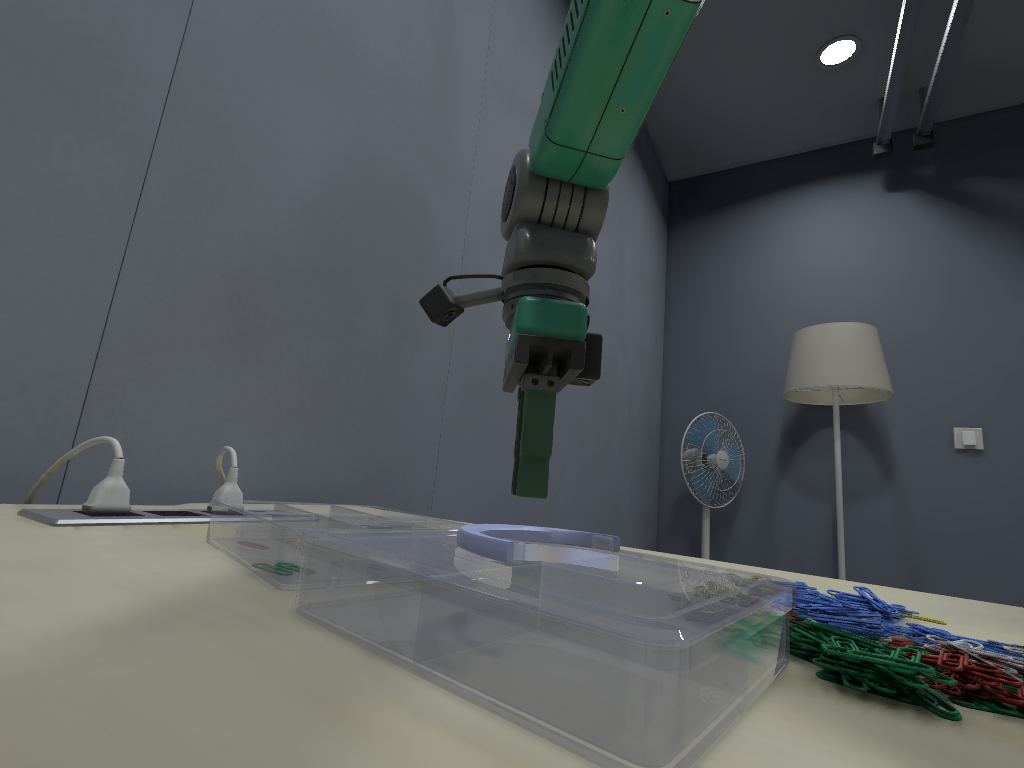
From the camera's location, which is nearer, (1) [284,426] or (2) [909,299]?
(1) [284,426]

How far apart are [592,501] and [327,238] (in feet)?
4.206

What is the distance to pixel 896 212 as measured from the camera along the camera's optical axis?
7.380ft

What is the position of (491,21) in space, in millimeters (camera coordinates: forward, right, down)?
(1208, -50, -892)

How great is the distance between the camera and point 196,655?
13.7cm

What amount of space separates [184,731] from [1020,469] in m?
2.674

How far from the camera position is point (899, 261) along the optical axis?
2202mm

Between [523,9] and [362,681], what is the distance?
165.2 centimetres

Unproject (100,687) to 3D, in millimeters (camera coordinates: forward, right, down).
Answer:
(114, -96, 71)

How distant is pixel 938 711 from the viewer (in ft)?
0.477

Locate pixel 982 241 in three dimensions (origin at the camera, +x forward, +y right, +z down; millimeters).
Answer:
(2069, 1983, -601)

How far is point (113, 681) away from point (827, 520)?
253.9 centimetres

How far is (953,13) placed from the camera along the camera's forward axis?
5.226ft

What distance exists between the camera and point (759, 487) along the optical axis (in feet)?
7.491

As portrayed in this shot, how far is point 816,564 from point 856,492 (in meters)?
0.353

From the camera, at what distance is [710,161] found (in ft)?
8.688

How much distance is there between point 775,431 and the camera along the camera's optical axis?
2.301 metres

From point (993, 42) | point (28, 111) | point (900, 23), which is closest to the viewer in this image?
point (28, 111)

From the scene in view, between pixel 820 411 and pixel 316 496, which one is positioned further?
pixel 820 411

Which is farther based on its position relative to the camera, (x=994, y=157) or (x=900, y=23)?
(x=994, y=157)

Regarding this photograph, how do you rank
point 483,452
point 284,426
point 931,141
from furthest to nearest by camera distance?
point 931,141 → point 483,452 → point 284,426

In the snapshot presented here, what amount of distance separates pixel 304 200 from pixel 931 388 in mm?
2460

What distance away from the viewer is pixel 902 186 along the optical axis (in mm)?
2260
